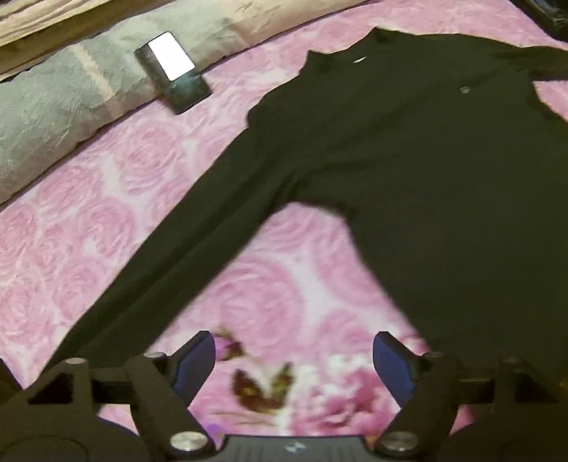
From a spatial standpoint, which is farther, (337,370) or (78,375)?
(337,370)

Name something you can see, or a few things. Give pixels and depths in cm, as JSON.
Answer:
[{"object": "phone", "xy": [173, 71], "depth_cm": 55.6}, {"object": "grey pillow", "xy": [12, 126], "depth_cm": 46.3}]

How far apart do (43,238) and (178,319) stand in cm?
28.7

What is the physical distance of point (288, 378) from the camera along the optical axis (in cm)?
34.2

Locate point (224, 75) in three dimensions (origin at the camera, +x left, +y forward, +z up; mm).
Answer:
(109, 609, 283)

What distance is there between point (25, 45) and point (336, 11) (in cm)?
63.7

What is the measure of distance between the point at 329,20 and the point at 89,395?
78.7cm

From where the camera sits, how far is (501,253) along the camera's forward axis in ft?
1.224

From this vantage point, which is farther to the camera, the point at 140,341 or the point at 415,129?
the point at 415,129

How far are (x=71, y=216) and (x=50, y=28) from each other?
14.46 inches

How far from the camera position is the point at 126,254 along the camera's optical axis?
0.444 meters

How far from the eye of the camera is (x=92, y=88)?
0.513 m

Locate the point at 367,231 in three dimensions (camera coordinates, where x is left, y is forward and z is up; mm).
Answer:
(-97, 412, 0)

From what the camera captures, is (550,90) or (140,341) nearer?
(140,341)

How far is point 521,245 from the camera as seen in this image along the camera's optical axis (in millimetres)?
374

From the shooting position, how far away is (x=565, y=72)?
0.525 meters

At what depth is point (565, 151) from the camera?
17.01 inches

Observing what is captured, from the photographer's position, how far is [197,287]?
0.402 meters
